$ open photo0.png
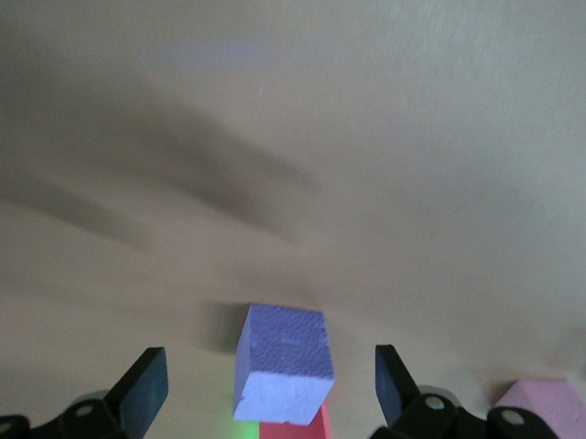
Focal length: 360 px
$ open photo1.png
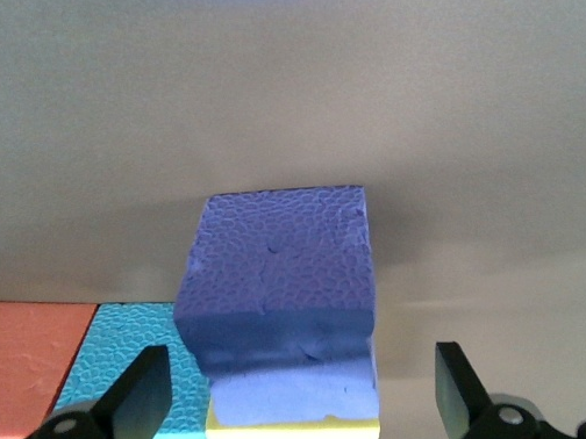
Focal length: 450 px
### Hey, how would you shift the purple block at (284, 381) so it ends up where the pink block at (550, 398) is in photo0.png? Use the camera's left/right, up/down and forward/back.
right 10.4 inches, down 2.8 inches and forward 4.7 inches

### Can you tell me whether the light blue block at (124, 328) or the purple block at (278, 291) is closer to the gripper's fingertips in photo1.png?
the purple block

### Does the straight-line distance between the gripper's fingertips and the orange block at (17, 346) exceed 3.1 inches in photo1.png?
yep

